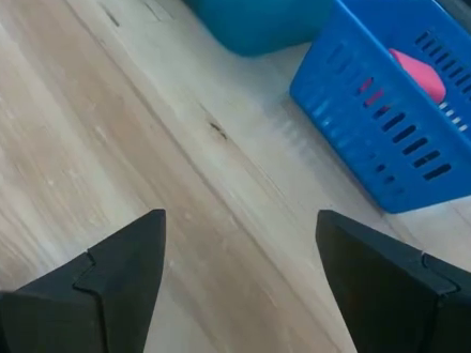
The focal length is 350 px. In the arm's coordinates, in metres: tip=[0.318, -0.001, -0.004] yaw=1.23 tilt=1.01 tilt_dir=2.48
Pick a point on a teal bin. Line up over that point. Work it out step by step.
Teal bin: at (262, 6)
Going straight down, the gripper lands at: (209, 246)
Error right in the picture ≈ 0.015 m
Error up in the picture ≈ 0.119 m
Picture right, in the arm's axes = (cos(yaw), sin(yaw)) = (cos(1.23), sin(1.23)) = (0.334, 0.942)
Picture up, in the arm's axes = (-sin(yaw), cos(yaw)) = (-0.942, 0.334)
Move = error right × picture right + error up × picture up = 0.015 × (0.334, 0.942) + 0.119 × (-0.942, 0.334) = (-0.107, 0.054) m
Goal = tip + move = (0.318, -0.001) + (-0.107, 0.054) = (0.211, 0.053) m
Length of the move = √((-0.107)² + 0.054²) = 0.120 m
Lined up before moving (within 0.02 m)? 0.120 ≥ 0.02, so no
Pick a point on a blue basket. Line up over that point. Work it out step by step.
Blue basket: at (428, 153)
Going straight down, the gripper lands at: (209, 246)
Error right in the picture ≈ 0.086 m
Error up in the picture ≈ 0.043 m
Picture right, in the arm's axes = (cos(yaw), sin(yaw)) = (cos(1.23), sin(1.23)) = (0.334, 0.942)
Picture up, in the arm's axes = (-sin(yaw), cos(yaw)) = (-0.942, 0.334)
Move = error right × picture right + error up × picture up = 0.086 × (0.334, 0.942) + 0.043 × (-0.942, 0.334) = (-0.012, 0.095) m
Goal = tip + move = (0.318, -0.001) + (-0.012, 0.095) = (0.306, 0.094) m
Length of the move = √((-0.012)² + 0.095²) = 0.096 m
Lined up before moving (within 0.02 m)? 0.096 ≥ 0.02, so no
